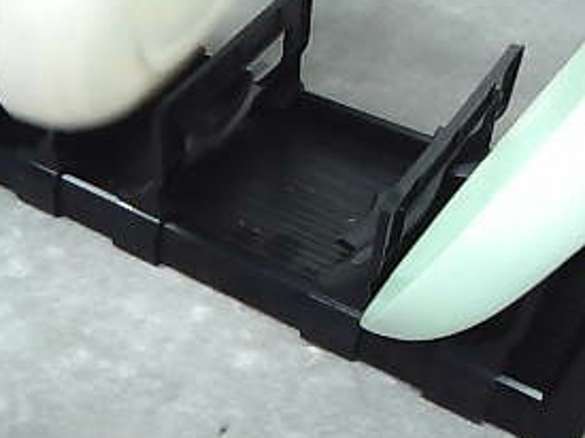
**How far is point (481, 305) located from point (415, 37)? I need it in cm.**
Roughly 27.7 centimeters.

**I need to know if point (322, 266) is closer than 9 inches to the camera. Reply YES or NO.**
NO

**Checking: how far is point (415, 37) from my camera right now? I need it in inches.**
Maybe 20.5 inches.

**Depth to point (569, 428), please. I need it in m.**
Its depth is about 0.322 meters.

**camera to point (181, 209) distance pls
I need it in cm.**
Approximately 39.9 centimeters.

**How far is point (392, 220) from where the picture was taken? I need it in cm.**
Depth: 32.4 centimeters.

